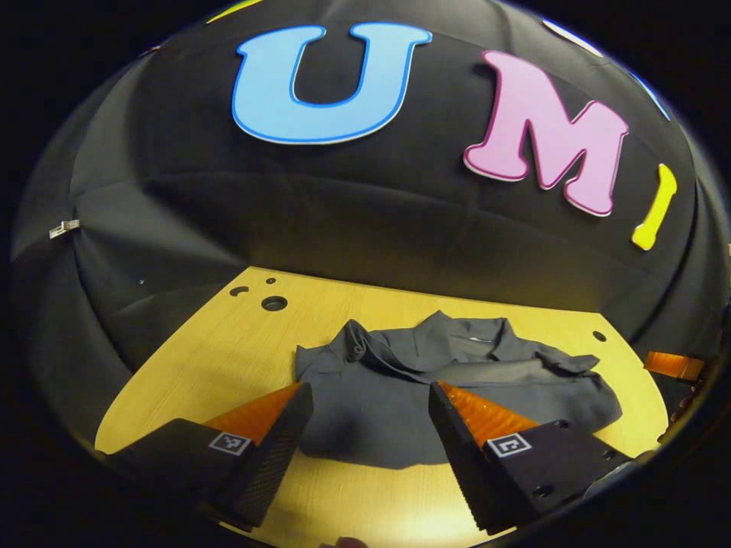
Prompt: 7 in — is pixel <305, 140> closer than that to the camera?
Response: No

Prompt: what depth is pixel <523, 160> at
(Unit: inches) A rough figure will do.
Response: 12 in

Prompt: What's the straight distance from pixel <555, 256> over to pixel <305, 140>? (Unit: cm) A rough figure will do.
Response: 55 cm

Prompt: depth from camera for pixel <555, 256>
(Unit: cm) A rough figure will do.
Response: 41 cm

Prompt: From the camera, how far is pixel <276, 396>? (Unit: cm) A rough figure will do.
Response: 12 cm

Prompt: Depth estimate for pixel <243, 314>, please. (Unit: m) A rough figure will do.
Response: 0.43 m

